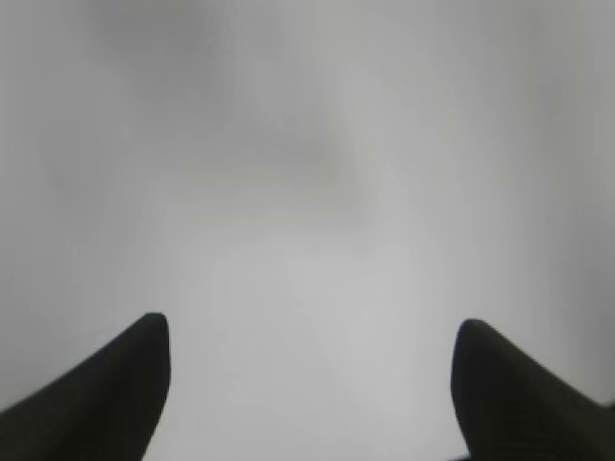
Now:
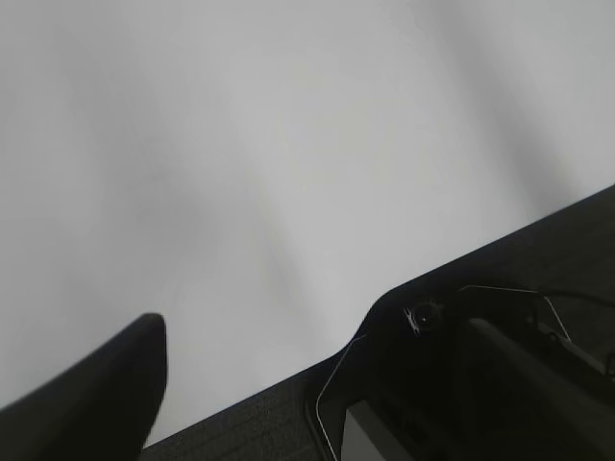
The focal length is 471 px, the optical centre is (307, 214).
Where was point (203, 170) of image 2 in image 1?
[168, 300]
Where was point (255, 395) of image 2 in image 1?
out of view
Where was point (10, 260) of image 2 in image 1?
out of view
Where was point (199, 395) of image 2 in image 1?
out of view
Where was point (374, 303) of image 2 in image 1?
out of view
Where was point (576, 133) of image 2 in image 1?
out of view
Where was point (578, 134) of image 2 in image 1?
out of view
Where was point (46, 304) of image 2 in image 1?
out of view
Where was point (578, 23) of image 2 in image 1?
out of view
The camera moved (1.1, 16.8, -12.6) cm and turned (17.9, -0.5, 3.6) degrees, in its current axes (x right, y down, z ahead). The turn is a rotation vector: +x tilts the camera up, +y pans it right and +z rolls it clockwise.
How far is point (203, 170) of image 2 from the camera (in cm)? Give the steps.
Match in image 1: (168, 300)
Lens distortion: small
Without the rotation = (168, 300) rotated by (-17.9, 0.5, -3.6) degrees = (167, 477)
Shift in y = 477 - 170 = 307 px
Pixels from centre = 477 - 214 = 263 px
Depth = (focal length × move down - pixels from centre × move ahead) / shift = (471 × 16.8 - 263 × (-12.6)) / 307 = (7912.8 - (-3313.8)) / 307 = 11226.6 / 307 = 36.6 cm
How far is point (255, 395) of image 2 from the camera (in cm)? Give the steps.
Match in image 1: out of view, so can't triangulate
Depth by eye ≈ 33.8 cm
